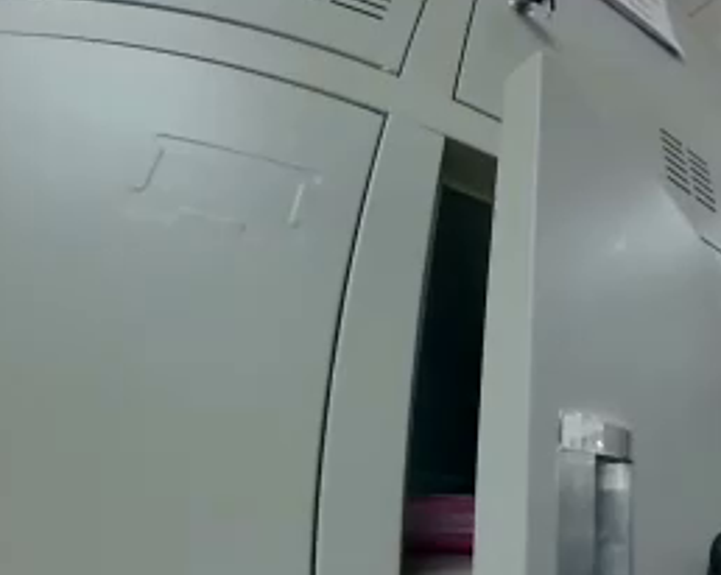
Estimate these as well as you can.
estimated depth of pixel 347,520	13 cm
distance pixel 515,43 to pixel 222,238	23 cm
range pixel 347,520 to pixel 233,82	19 cm
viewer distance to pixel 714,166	31 cm
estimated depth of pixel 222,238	17 cm
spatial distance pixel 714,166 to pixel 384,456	40 cm
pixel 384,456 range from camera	15 cm
